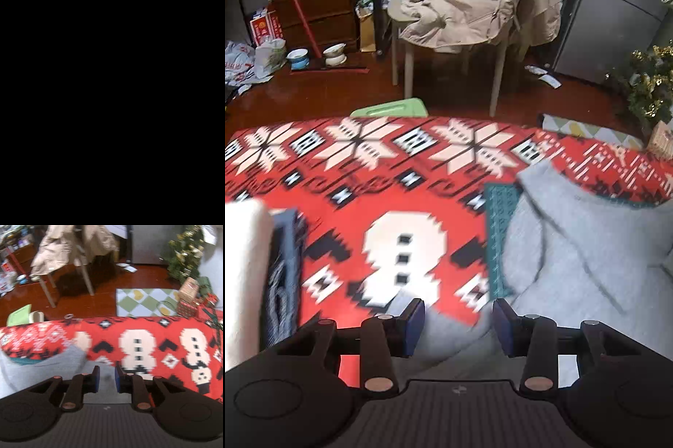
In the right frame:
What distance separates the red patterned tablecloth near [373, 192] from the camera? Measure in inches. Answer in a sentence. Along the camera's viewing axis, the red patterned tablecloth near [373, 192] is 9.7 in out.
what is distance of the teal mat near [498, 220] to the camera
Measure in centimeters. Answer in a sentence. Relative to the camera, the teal mat near [498, 220] sits at a depth of 24.2 cm.
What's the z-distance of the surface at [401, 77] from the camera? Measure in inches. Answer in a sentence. The surface at [401, 77] lies at roughly 45.2 in from the camera.
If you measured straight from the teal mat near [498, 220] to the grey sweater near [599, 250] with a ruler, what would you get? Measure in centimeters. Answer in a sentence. The actual distance between the teal mat near [498, 220] and the grey sweater near [599, 250] is close to 9.9 cm.
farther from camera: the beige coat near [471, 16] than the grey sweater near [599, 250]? Yes
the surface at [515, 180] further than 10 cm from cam Yes
